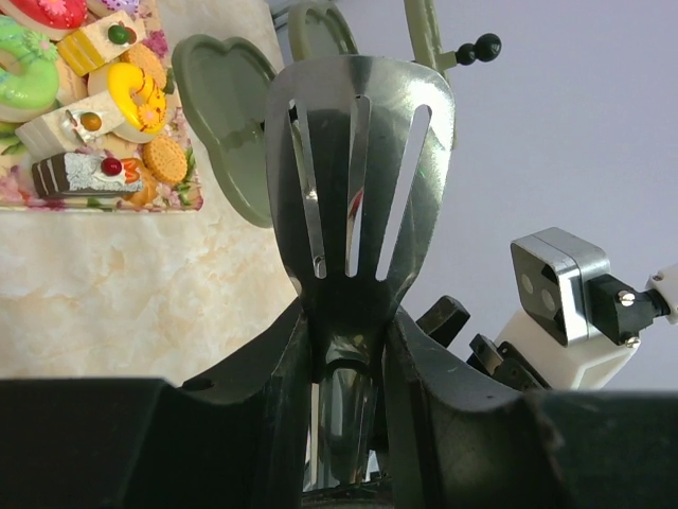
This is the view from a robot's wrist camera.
Who is nearer to the camera, the spot at (180, 197) or the spot at (289, 362)? the spot at (289, 362)
depth of the spot at (112, 21)
In inches, please. approx. 13.5 inches
Compare the depth of the spot at (93, 357) and the spot at (253, 85). Which is farther? the spot at (253, 85)
